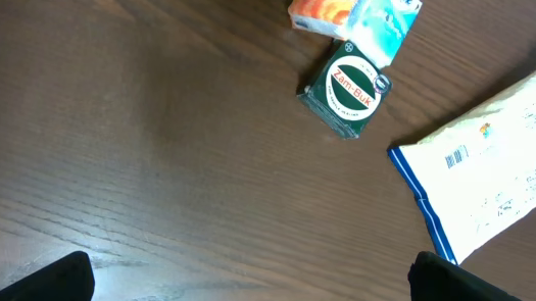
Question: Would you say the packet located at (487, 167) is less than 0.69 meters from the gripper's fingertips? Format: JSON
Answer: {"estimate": true}

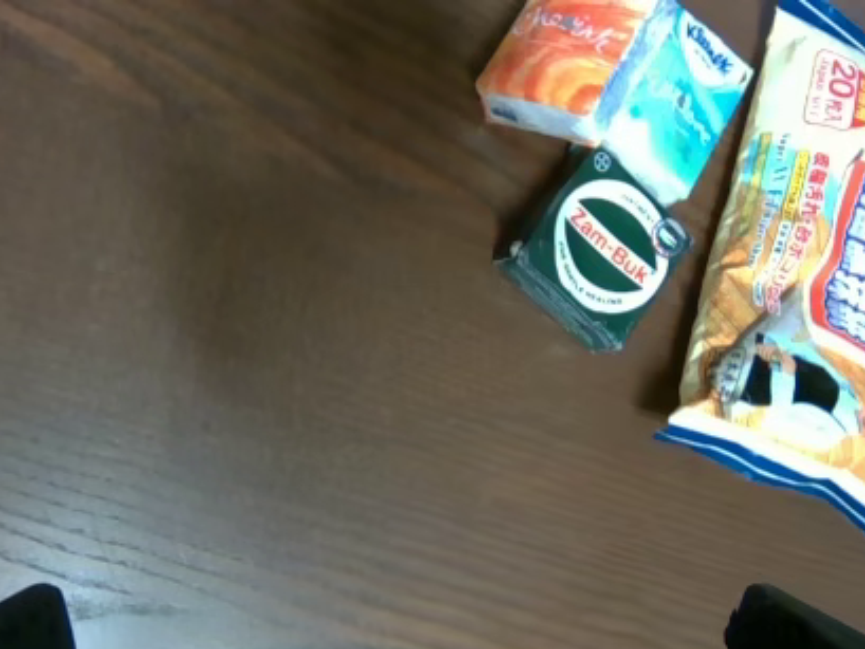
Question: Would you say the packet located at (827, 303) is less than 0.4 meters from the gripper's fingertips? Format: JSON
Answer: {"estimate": true}

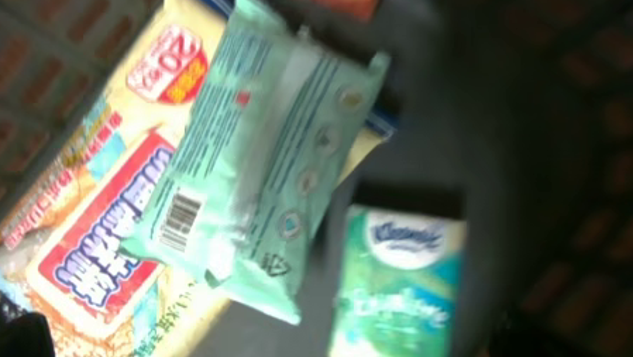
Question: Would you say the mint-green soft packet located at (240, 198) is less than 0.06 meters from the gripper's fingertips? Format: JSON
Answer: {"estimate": false}

